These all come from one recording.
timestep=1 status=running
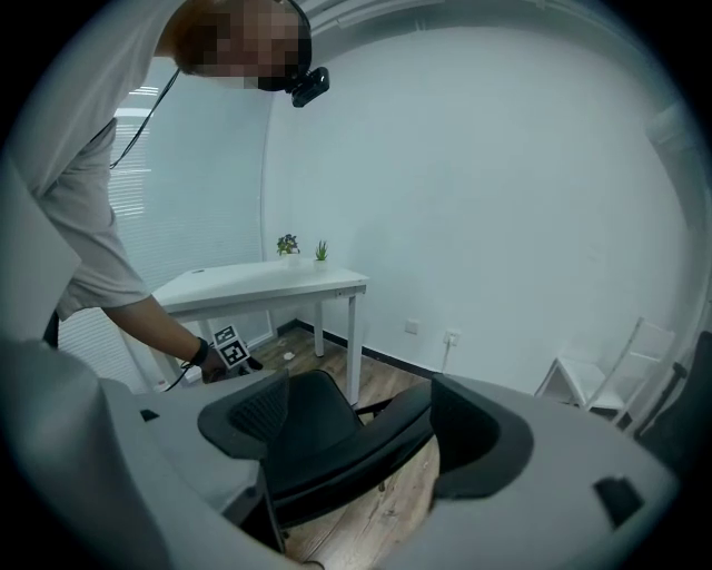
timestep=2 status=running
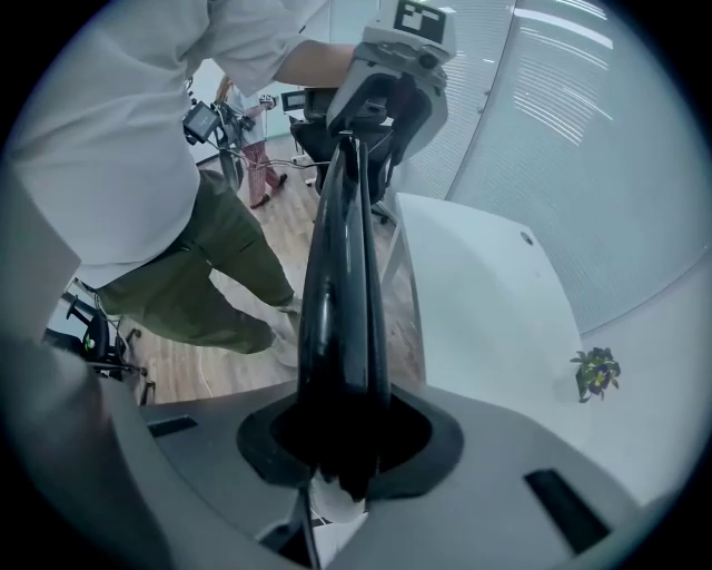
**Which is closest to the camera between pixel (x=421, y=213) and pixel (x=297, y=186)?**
Pixel (x=421, y=213) is closer.

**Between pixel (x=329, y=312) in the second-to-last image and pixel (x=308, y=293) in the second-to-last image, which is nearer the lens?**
The closer one is pixel (x=308, y=293) in the second-to-last image.

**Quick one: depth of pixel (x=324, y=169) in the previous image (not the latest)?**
109.2 centimetres.

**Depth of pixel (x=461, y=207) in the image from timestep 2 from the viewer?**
47.2 centimetres from the camera.

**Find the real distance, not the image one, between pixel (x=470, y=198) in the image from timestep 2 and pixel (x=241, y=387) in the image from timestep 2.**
roughly 179.2 centimetres

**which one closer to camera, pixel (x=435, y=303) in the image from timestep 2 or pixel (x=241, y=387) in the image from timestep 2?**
The closer one is pixel (x=435, y=303) in the image from timestep 2.

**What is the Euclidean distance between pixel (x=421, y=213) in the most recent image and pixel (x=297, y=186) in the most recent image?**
My estimate is 198.4 centimetres.

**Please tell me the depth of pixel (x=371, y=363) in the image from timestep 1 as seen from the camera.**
123.4 centimetres from the camera.

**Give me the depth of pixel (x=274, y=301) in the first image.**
47.8 centimetres.

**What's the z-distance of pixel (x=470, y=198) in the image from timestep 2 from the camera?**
Roughly 80.6 centimetres from the viewpoint.

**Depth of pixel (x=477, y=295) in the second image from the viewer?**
The depth is 31.2 centimetres.

